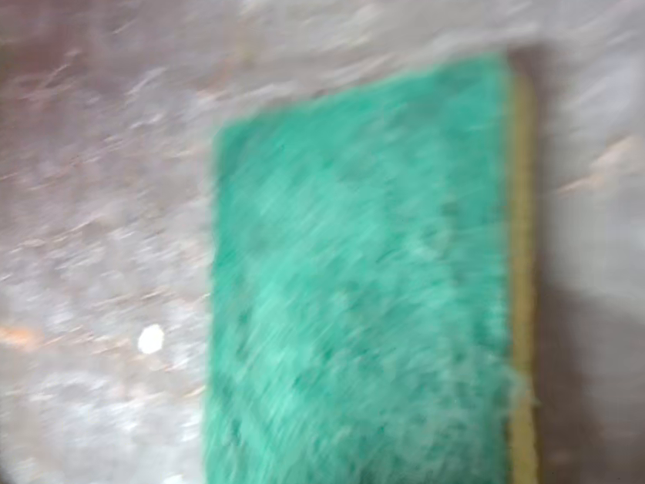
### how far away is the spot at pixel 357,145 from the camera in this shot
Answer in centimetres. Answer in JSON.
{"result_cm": 10.9}

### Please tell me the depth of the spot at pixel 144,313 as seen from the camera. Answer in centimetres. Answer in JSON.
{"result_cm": 16.3}

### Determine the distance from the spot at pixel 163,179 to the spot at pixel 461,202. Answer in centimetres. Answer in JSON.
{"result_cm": 10.3}

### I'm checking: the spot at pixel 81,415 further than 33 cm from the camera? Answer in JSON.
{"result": false}

